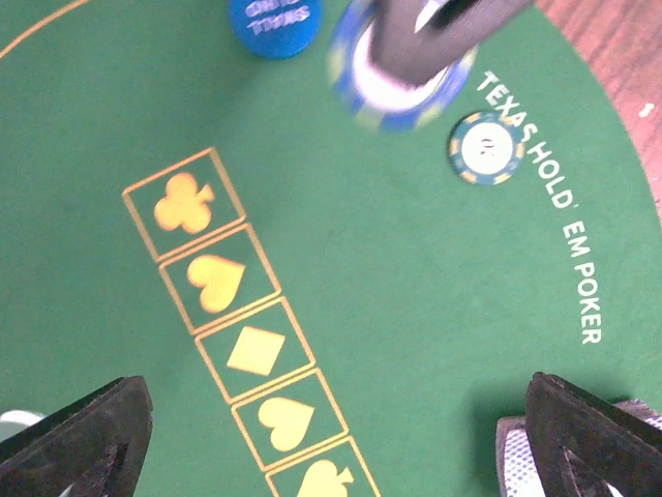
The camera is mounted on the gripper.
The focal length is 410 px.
Measured from the fingertips, the blue disc seen at column 274, row 28 is 197 millimeters away.
I can touch the teal poker chip seen at column 486, row 145 with my fingertips by moving 82 millimeters right, 31 millimeters up and 154 millimeters forward.
